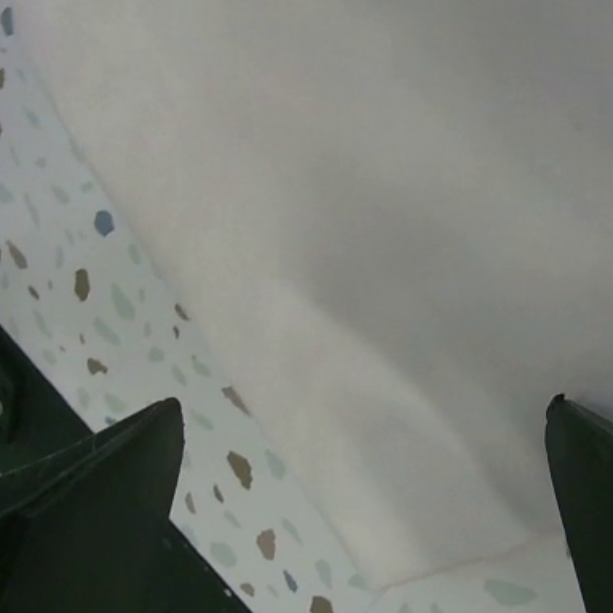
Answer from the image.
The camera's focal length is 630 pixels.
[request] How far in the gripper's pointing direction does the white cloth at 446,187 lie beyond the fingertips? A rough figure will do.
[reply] Close to 5 centimeters.
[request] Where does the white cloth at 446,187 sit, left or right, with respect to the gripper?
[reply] It's right for the white cloth at 446,187.
